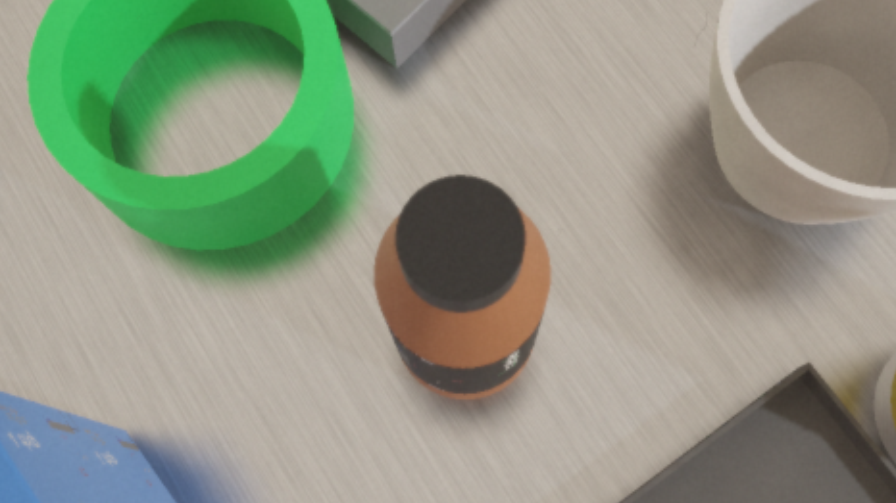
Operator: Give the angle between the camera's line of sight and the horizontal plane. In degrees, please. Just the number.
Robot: 76
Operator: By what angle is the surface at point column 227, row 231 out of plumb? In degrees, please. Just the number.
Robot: 0
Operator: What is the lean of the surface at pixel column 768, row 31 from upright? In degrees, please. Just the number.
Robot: 13
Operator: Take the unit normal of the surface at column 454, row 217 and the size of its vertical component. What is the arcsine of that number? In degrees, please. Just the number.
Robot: 90
